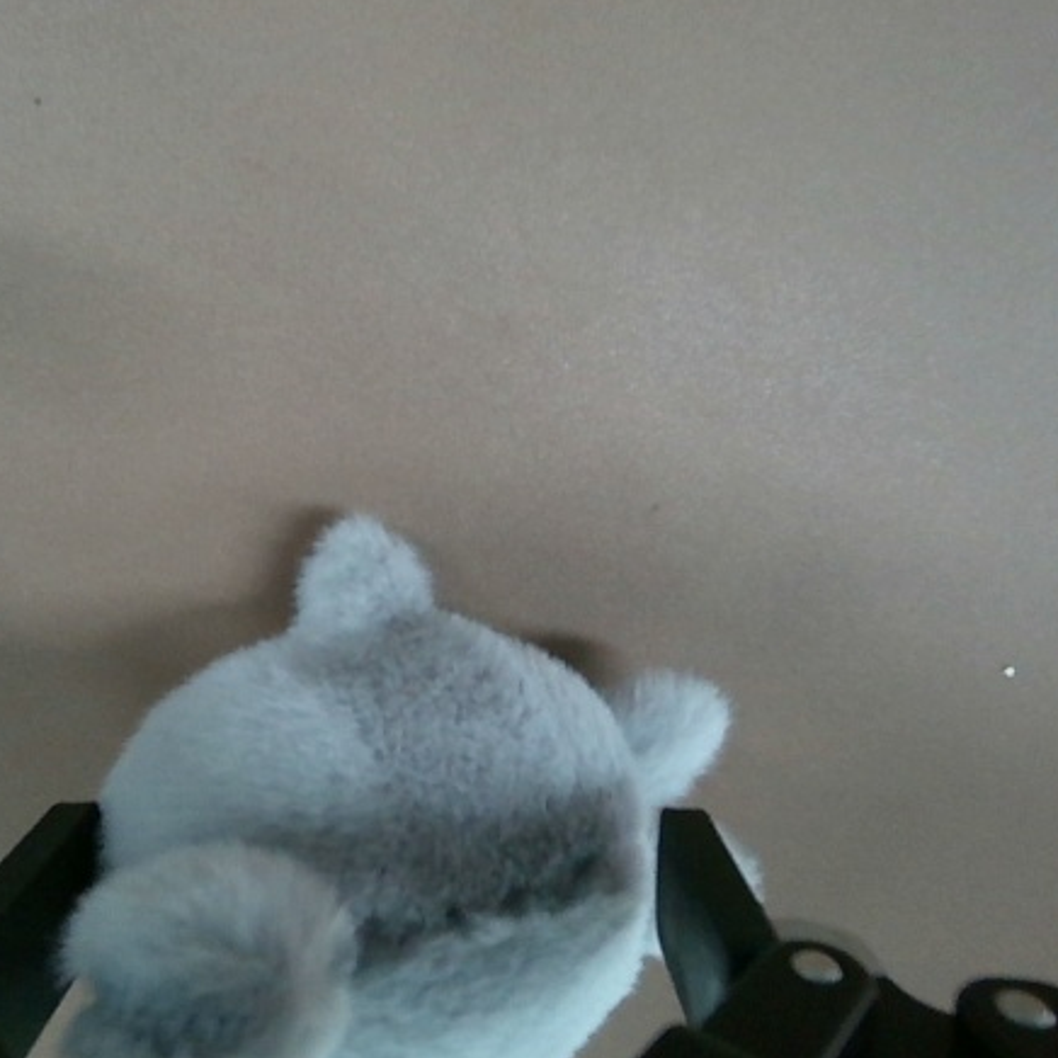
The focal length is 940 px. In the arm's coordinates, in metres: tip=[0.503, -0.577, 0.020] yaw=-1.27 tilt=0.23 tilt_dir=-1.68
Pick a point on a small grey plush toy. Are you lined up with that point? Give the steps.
Small grey plush toy: at (384, 811)
Where the gripper would land: (380, 861)
Gap right in the image ≈ -0.003 m
Gap up in the image ≈ 0.026 m
Image right, in the arm's axes = (cos(yaw), sin(yaw)) = (cos(-1.27), sin(-1.27)) = (0.296, -0.955)
Image up, in the arm's axes = (-sin(yaw), cos(yaw)) = (0.955, 0.296)
Move = gap right × image right + gap up × image up = -0.003 × (0.296, -0.955) + 0.026 × (0.955, 0.296) = (0.024, 0.011) m
Target = tip + move = (0.503, -0.577) + (0.024, 0.011) = (0.527, -0.566) m
Distance to move = √(0.024² + 0.011²) = 0.026 m
Lined up (within 0.02 m)? 0.026 ≥ 0.02, so no
